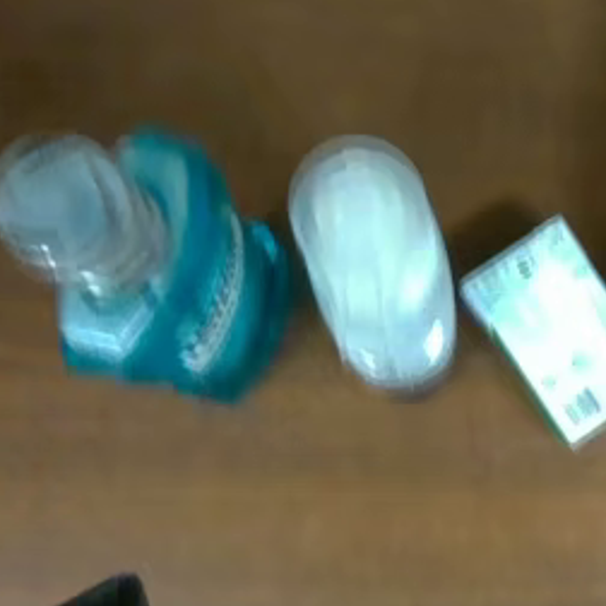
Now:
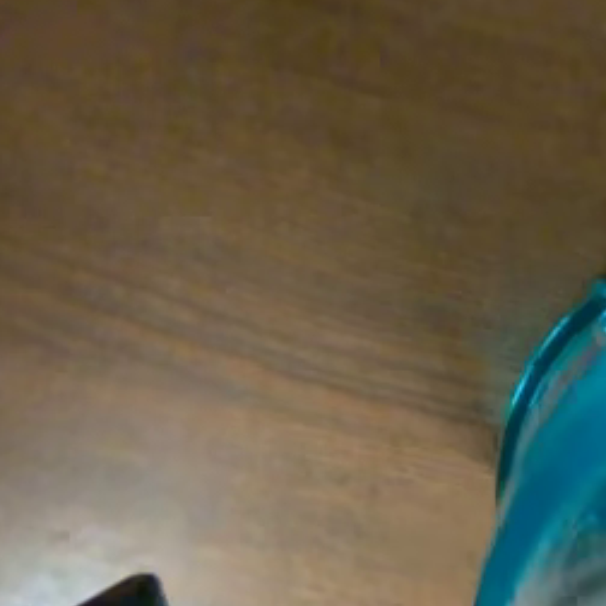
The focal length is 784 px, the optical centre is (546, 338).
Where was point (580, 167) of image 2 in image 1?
[236, 179]
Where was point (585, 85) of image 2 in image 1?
[232, 131]
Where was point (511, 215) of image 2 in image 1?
hidden
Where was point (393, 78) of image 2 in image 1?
[106, 144]
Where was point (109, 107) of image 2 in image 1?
out of view
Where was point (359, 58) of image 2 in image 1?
[83, 136]
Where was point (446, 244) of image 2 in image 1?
hidden
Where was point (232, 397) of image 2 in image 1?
[5, 371]
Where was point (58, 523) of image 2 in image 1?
out of view
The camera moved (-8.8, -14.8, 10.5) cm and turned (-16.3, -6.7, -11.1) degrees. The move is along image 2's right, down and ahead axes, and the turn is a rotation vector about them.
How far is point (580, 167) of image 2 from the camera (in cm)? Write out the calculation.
In image 1: (236, 179)
Lens distortion: small
With the camera's turn undone = (236, 179) rotated by (16.3, 6.7, 11.1) degrees = (370, -117)
Shift in y = -117 - 167 = -284 px
Pixels from centre = -117 - 338 = -455 px
Depth = (focal length * move down - pixels from centre * move ahead) / shift = (784 * (-14.8) - (-455) * 10.5) / (-284) = (-11603.2 - (-4777.5)) / (-284) = -6825.7 / (-284) = 24.0 cm
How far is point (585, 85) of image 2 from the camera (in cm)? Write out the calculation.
In image 1: (232, 131)
Lens distortion: small
With the camera's turn undone = (232, 131) rotated by (16.3, 6.7, 11.1) degrees = (371, -176)
Shift in y = -176 - 85 = -261 px
Pixels from centre = -176 - 338 = -514 px
Depth = (focal length * move down - pixels from centre * move ahead) / shift = (784 * (-14.8) - (-514) * 10.5) / (-261) = (-11603.2 - (-5397)) / (-261) = -6206.2 / (-261) = 23.8 cm
